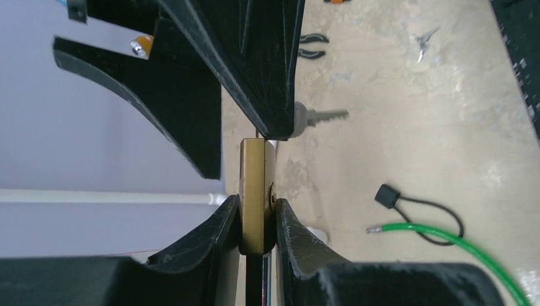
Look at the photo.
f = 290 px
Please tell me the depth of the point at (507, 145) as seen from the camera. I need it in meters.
0.387 meters
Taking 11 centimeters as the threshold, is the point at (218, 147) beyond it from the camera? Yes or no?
yes
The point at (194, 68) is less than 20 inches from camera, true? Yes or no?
yes
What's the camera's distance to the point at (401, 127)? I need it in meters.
0.499 meters
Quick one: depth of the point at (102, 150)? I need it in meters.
0.678 meters
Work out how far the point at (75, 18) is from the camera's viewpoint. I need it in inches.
6.5 inches
